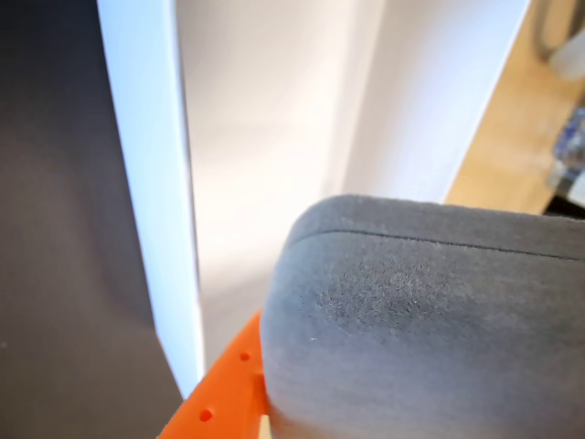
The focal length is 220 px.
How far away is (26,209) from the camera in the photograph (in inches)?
5.62
